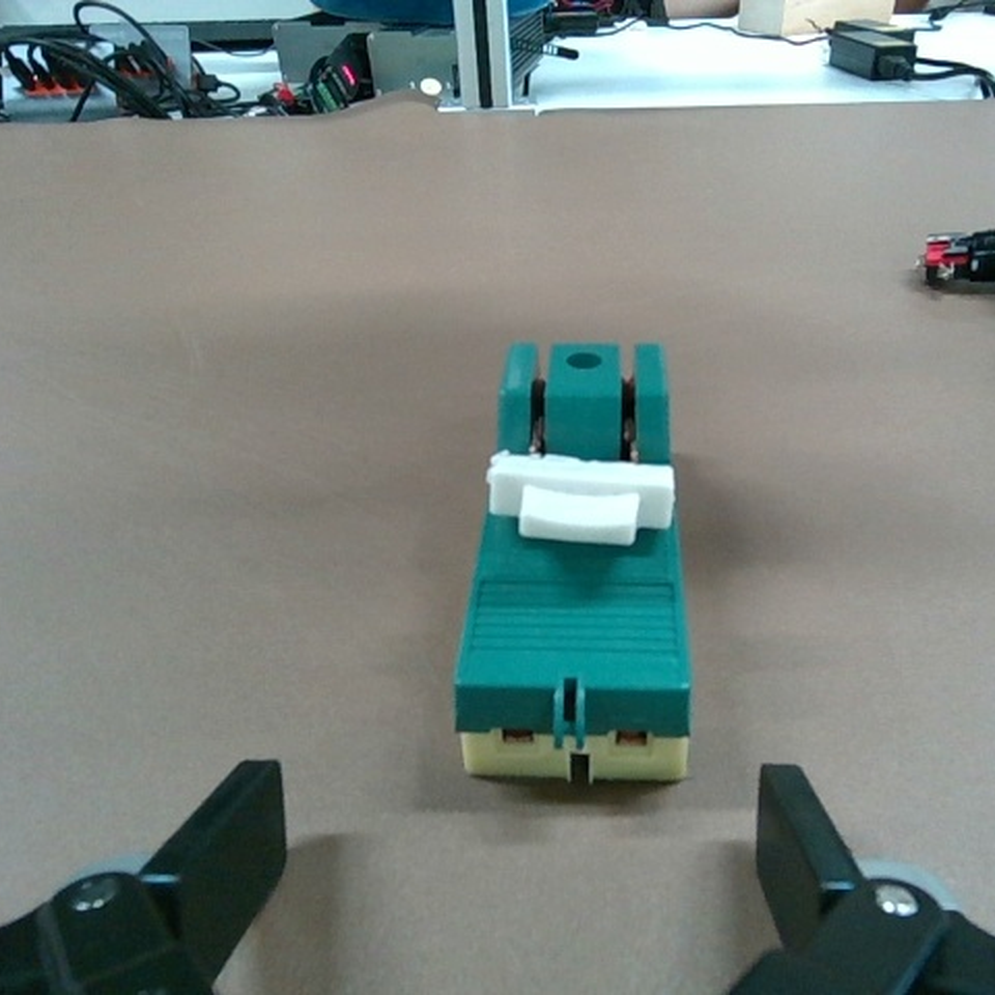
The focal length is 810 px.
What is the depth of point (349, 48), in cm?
76.0
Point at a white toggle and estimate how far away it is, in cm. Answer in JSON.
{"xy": [583, 500], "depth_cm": 16.5}
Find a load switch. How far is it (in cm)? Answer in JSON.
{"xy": [575, 600], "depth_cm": 16.1}
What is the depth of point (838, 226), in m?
0.43
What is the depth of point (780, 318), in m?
0.34
